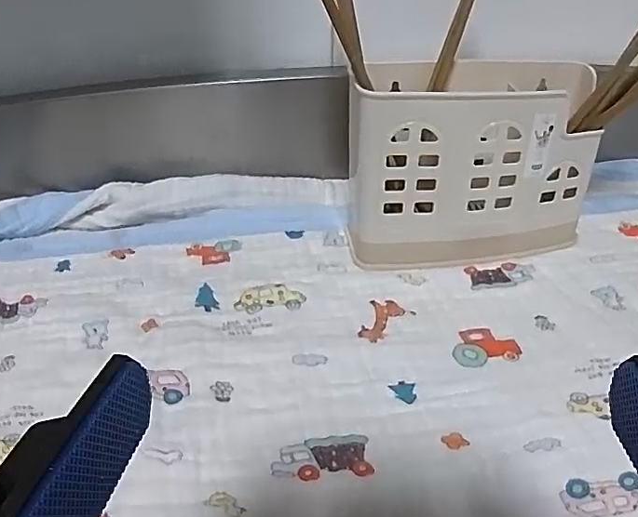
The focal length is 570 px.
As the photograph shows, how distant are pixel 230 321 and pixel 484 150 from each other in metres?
0.212

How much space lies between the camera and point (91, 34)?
17.42 inches

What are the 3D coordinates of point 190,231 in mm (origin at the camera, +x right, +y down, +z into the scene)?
(-108, -21, 475)

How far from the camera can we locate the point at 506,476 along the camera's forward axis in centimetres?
28.4

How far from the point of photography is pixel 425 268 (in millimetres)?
437

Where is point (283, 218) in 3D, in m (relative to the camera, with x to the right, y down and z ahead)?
(-0.030, -0.033, 0.487)

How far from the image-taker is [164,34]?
45.3 centimetres

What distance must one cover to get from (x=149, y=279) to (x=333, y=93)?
0.216 meters

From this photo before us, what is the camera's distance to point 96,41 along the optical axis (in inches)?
17.60

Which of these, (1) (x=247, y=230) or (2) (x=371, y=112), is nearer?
(2) (x=371, y=112)

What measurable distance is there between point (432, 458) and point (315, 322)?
13.0 cm

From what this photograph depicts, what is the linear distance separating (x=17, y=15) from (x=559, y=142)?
46.2 cm

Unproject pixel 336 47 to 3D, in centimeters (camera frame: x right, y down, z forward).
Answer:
(1.4, -18.4, 48.0)

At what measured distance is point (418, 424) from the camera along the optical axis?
31.8 cm

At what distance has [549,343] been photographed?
0.362 m

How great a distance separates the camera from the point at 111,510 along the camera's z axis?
0.270m

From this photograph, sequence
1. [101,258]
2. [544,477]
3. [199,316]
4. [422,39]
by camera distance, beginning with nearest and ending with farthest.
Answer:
[544,477], [199,316], [101,258], [422,39]

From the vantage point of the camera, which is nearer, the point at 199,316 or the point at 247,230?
the point at 199,316

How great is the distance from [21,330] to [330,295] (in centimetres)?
23.0

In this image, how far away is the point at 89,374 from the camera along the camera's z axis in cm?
34.9

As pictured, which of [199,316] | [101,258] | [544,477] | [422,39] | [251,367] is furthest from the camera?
[422,39]

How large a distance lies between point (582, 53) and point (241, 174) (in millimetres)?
356

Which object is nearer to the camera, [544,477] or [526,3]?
[544,477]
